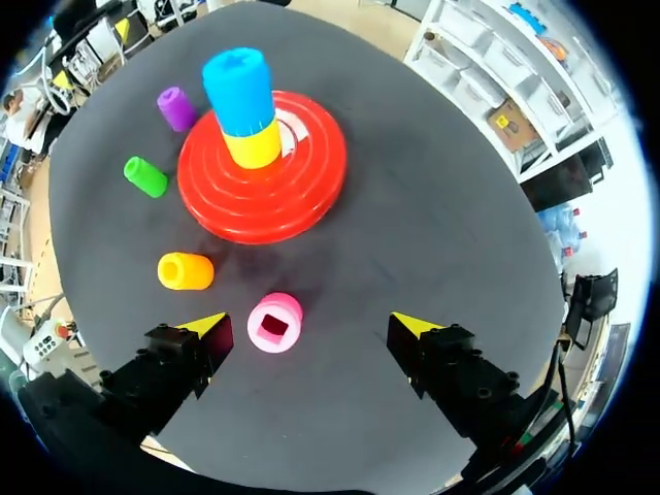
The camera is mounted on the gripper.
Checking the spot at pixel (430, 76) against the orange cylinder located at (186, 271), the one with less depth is the orange cylinder located at (186, 271).
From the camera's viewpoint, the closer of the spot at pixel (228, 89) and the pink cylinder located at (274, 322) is the spot at pixel (228, 89).
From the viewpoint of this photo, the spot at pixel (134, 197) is 7.4 inches away.
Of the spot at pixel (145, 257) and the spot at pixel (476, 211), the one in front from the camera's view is the spot at pixel (145, 257).
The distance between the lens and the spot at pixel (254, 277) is 7.2 inches.
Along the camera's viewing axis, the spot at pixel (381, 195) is 8.0 inches out.
